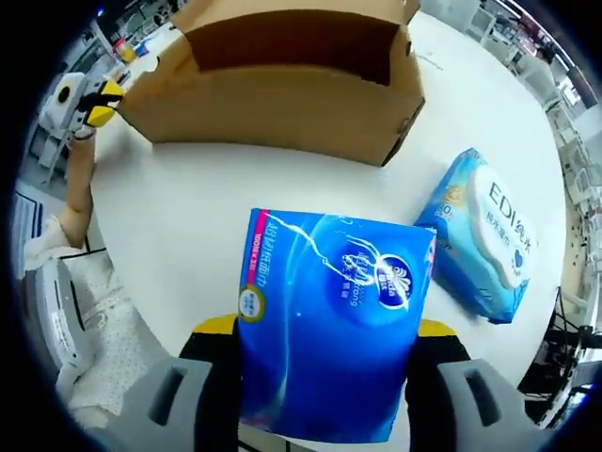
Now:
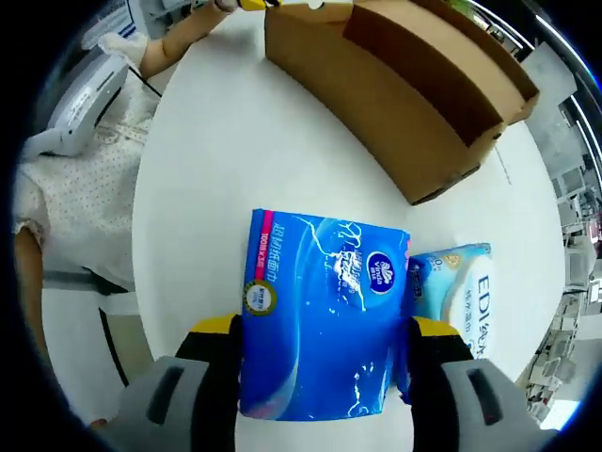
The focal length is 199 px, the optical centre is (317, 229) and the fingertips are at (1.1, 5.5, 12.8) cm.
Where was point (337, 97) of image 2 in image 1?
[237, 129]
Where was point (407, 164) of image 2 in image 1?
[351, 136]
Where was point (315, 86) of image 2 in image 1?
[212, 134]
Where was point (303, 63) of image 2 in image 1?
[186, 125]
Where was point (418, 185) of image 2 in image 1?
[375, 147]
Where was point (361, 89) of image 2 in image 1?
[253, 104]
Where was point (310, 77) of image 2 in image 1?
[202, 131]
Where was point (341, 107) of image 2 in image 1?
[249, 133]
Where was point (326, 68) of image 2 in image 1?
[207, 113]
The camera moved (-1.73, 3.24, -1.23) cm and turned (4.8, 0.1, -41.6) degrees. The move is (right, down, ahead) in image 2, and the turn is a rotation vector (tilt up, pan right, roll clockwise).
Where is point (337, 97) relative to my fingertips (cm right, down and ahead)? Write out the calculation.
Match in image 1: (237, 129)
Lens distortion: too large to triangulate
Estimated depth ≈ 16.7 cm
Right of the camera ≈ 2.0 cm
Down from the camera ≈ -13.3 cm
Offset = (right, down, depth) − fingertips = (2.0, -13.3, 16.7) − (1.1, 5.5, 12.8) = (0.9, -18.8, 3.9) cm
Between the fingers? no
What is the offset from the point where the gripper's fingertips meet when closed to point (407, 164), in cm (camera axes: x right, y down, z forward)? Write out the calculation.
Match in image 1: (351, 136)
Lens distortion: too large to triangulate
Estimated depth ≈ 15.2 cm
Right of the camera ≈ 7.8 cm
Down from the camera ≈ -5.6 cm
Offset = (right, down, depth) − fingertips = (7.8, -5.6, 15.2) − (1.1, 5.5, 12.8) = (6.7, -11.1, 2.4) cm
Between the fingers? no
